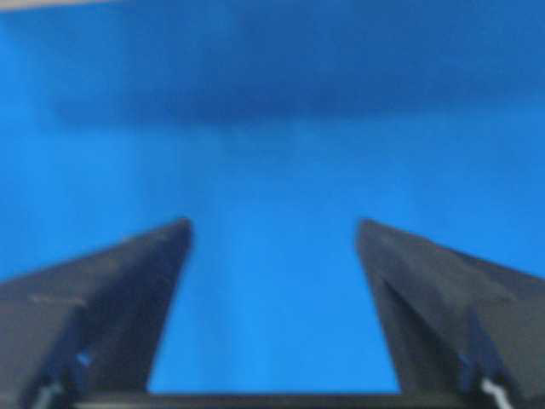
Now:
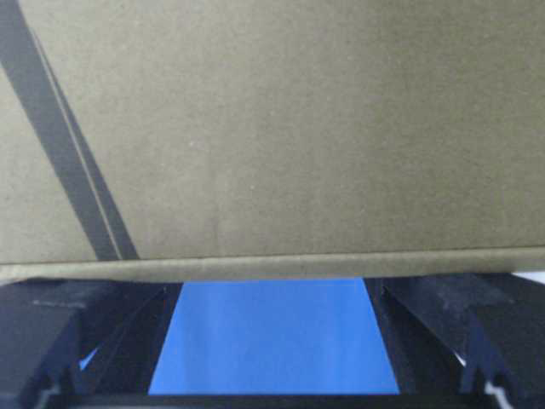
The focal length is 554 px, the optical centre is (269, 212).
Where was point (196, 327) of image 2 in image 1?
[212, 264]
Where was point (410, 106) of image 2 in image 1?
out of view
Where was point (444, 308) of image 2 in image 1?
on the gripper
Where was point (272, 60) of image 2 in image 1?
out of view
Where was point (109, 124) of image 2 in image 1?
out of view
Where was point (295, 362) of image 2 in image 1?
[363, 314]
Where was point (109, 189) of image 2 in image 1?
out of view
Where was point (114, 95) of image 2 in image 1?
out of view
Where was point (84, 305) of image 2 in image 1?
on the gripper
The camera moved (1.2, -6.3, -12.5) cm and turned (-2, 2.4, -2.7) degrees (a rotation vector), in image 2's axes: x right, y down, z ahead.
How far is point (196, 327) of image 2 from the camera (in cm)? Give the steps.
Match in image 1: (212, 264)
Lens distortion: small
Without the rotation = (212, 264) rotated by (2, -2.4, 2.7) degrees = (187, 241)
Disparity in y = 241 - 327 = -86 px
Pixels from centre = 241 - 212 = 29 px
Depth = (focal length * move down - pixels from centre * move ahead) / disparity = (554 * (-6.3) - 29 * (-12.5)) / (-86) = (-3490.2 - (-362.5)) / (-86) = -3127.7 / (-86) = 36.4 cm
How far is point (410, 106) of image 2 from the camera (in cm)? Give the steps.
Match in image 1: out of view, so can't triangulate
Depth ≈ 9.2 cm
